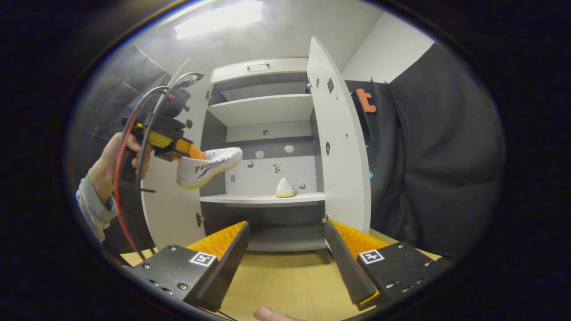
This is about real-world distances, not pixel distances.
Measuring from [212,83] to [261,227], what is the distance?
0.87 m

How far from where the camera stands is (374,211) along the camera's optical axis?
0.86 metres

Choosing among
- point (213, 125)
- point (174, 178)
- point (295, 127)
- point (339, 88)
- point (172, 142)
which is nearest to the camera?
point (172, 142)

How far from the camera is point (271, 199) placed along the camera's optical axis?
1.538 ft

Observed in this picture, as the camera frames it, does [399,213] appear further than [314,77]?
Yes

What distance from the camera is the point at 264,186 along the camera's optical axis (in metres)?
0.76

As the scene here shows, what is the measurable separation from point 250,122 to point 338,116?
0.62m

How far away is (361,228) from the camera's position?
0.660 feet

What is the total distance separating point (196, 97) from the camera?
1.458 ft

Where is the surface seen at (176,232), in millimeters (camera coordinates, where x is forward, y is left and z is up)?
(289, 334, -235)

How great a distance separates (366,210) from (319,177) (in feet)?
1.44

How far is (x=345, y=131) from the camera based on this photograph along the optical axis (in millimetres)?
263

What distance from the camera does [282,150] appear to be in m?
0.78

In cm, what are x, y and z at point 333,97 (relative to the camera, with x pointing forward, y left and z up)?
(29.7, -11.2, 18.0)

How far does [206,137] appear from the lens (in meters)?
0.57

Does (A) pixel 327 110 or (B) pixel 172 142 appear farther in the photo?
(A) pixel 327 110

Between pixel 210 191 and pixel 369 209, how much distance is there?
62.4cm
